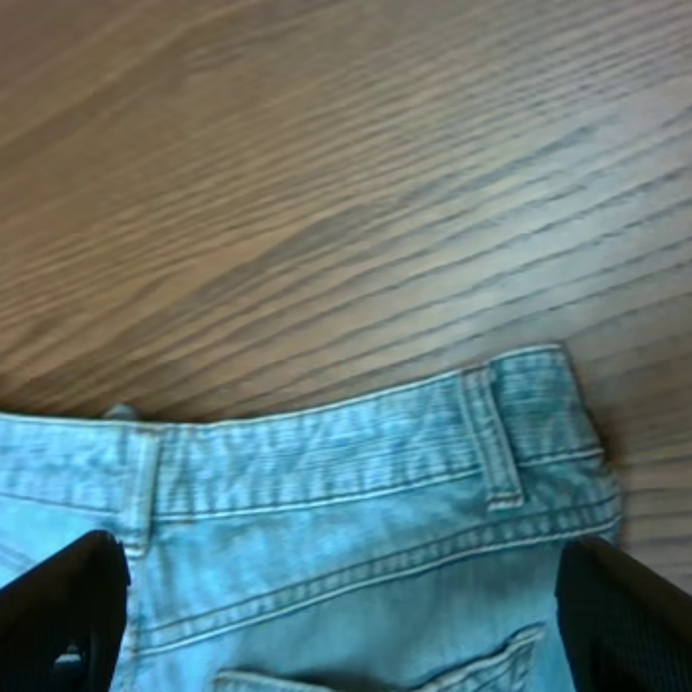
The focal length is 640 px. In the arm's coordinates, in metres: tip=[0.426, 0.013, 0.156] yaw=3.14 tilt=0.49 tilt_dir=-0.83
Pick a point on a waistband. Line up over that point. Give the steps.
Waistband: pixel (489, 418)
Going straight down, the gripper lands at: (483, 400)
Offset right in the picture: about 0.003 m
Offset up in the picture: about -0.006 m
Picture right, in the arm's axes = (cos(yaw), sin(yaw)) = (cos(3.14), sin(3.14)) = (-1.000, 0.002)
Picture up, in the arm's axes = (-sin(yaw), cos(yaw)) = (-0.002, -1.000)
Move = offset right * picture right + offset up * picture up = 0.003 * (-1.000, 0.002) + (-0.006) * (-0.002, -1.000) = (-0.003, 0.006) m
Goal = tip + move = (0.426, 0.013) + (-0.003, 0.006) = (0.423, 0.019) m
Length of the move = sqrt((-0.003)^2 + 0.006^2) = 0.007 m
Lined up already (within 0.02 m)? 0.007 < 0.02, so yes
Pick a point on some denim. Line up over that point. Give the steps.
Denim: pixel (343, 532)
Going straight down, the gripper lands at: (483, 400)
Offset right in the picture: about -0.052 m
Offset up in the picture: about -0.055 m
Picture right, in the arm's axes = (cos(yaw), sin(yaw)) = (cos(3.14), sin(3.14)) = (-1.000, 0.002)
Picture up, in the arm's axes = (-sin(yaw), cos(yaw)) = (-0.002, -1.000)
Move = offset right * picture right + offset up * picture up = -0.052 * (-1.000, 0.002) + (-0.055) * (-0.002, -1.000) = (0.052, 0.055) m
Goal = tip + move = (0.426, 0.013) + (0.052, 0.055) = (0.478, 0.068) m
Length of the move = sqrt(0.052^2 + 0.055^2) = 0.076 m
Lined up already (within 0.02 m)? 0.076 >= 0.02, so no
